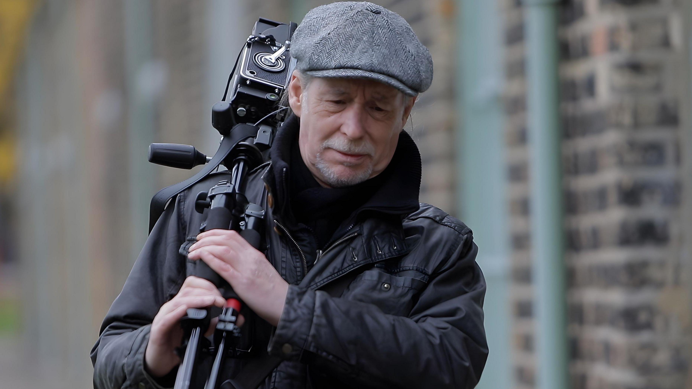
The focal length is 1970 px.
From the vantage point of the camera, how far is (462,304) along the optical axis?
159 inches

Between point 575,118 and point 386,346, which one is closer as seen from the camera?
point 386,346

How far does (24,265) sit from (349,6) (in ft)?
125

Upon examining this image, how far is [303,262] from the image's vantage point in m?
4.09

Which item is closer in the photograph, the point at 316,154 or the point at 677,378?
the point at 316,154

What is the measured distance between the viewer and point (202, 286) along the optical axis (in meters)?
3.73

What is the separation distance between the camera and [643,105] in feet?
20.8

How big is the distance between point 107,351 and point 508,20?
4.05 m

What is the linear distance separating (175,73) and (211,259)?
45.4 ft

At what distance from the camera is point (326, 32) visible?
4062 mm

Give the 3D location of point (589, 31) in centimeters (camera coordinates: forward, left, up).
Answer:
(664, -82, 55)

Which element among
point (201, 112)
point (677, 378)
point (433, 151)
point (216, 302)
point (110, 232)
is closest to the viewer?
point (216, 302)

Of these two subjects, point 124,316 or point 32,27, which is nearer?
point 124,316

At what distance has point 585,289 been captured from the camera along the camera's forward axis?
6.82 m

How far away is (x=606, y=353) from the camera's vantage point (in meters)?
6.55

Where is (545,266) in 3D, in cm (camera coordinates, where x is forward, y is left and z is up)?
(691, -70, -25)

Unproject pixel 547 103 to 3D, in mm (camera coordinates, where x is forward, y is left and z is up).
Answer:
(6941, -709, 322)

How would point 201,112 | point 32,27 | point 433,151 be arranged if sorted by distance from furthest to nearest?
point 32,27 > point 201,112 > point 433,151

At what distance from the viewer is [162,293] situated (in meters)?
4.29

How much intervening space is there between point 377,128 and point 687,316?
245 centimetres

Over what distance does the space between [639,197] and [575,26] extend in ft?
2.72

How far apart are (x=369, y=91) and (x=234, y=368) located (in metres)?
0.63

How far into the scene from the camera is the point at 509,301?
7.96m
